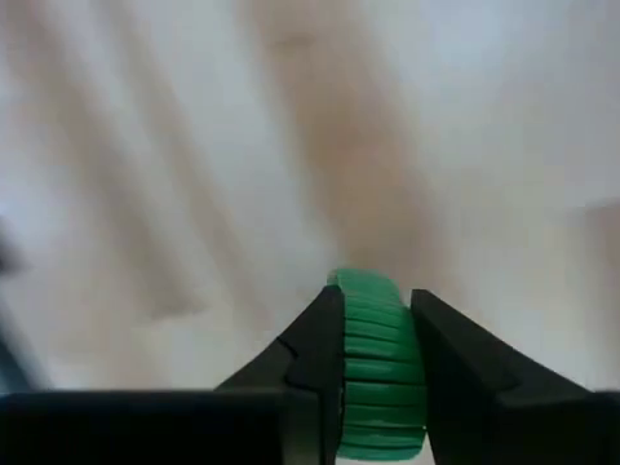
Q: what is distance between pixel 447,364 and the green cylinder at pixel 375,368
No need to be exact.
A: 14 millimeters.
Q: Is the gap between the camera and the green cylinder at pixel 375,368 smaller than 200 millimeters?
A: Yes.
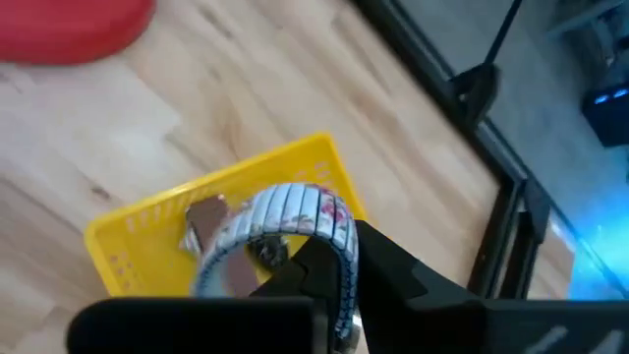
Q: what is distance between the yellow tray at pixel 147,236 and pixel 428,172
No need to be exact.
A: 281 millimeters.
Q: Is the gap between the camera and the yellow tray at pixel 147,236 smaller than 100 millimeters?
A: No.
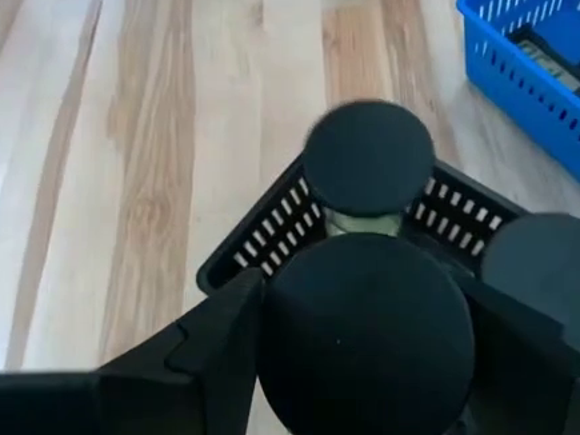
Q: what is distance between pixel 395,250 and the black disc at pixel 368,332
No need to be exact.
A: 17 millimeters.
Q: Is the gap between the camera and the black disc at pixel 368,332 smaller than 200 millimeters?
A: Yes.
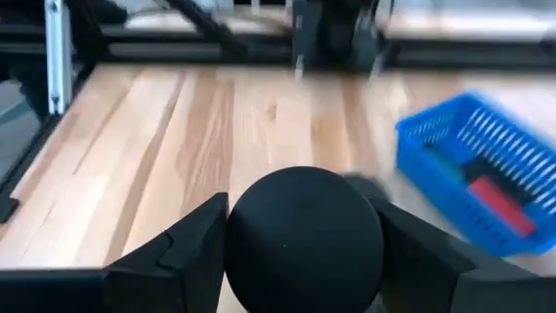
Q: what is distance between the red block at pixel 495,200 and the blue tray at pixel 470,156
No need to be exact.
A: 67 millimeters.
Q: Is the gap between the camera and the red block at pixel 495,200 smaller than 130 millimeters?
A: No.
